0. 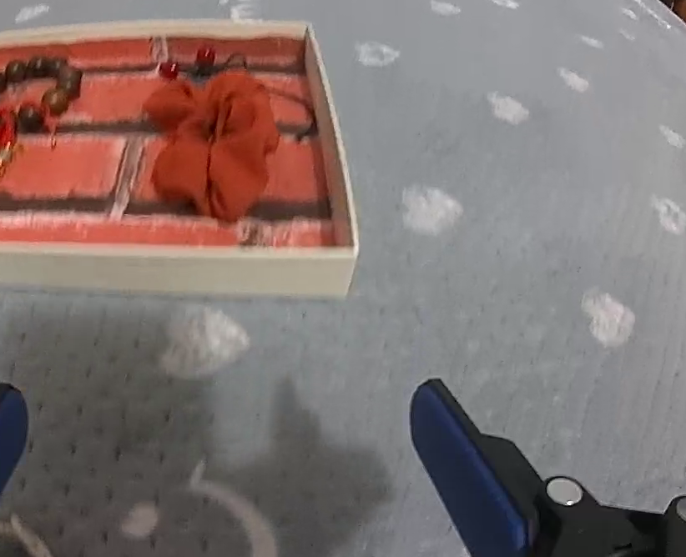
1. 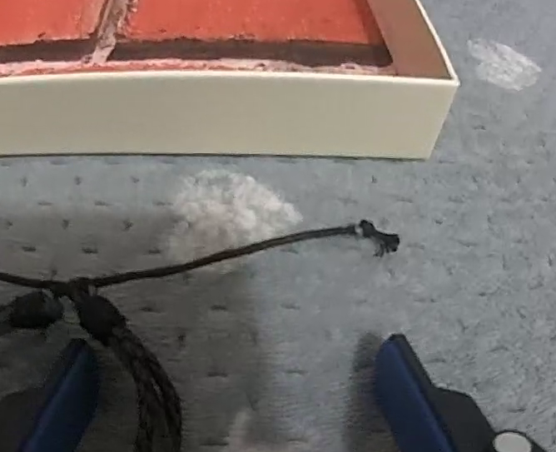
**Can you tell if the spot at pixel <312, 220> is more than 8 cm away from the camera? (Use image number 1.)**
Yes.

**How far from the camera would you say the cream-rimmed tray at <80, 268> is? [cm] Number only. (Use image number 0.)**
21.0

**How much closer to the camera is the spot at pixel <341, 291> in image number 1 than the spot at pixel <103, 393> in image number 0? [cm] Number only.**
6.0

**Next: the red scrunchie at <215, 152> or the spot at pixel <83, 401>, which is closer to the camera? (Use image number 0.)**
spot at pixel <83, 401>

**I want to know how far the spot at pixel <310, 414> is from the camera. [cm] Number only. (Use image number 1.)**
11.5

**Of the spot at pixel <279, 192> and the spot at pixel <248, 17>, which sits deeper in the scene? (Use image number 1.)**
spot at pixel <248, 17>

